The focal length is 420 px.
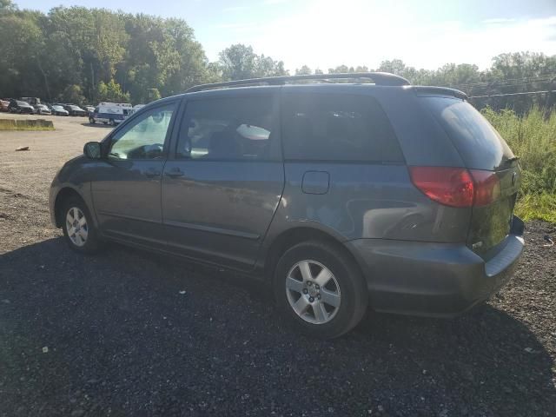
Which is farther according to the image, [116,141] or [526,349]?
[116,141]

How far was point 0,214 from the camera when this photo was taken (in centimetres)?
640

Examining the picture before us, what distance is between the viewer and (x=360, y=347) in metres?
3.00

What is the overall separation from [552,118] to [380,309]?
807 centimetres

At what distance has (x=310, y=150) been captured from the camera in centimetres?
309

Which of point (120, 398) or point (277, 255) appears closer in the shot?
point (120, 398)

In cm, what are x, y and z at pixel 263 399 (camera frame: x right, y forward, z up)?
(-8, 246, -111)

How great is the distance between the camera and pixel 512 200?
3.14m

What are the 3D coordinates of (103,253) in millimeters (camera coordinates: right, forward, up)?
(-2009, 4898, -516)

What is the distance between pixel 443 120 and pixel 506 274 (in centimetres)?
114

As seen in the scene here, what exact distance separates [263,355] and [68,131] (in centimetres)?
2926

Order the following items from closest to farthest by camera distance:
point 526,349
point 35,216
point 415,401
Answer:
point 415,401 < point 526,349 < point 35,216

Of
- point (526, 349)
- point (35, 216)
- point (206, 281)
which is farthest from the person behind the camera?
point (35, 216)

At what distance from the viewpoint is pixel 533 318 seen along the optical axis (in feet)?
11.0

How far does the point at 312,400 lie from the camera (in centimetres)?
245

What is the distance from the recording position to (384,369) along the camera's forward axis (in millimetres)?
2752

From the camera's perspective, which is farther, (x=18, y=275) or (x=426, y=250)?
(x=18, y=275)

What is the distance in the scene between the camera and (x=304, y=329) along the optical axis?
3139 millimetres

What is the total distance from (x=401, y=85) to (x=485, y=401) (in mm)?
2041

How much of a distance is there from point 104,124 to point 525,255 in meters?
40.5

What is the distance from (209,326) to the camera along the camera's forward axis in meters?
3.29

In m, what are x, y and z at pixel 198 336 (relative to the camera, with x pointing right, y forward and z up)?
(-0.59, 3.13, -0.95)

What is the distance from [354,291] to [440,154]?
40.9 inches
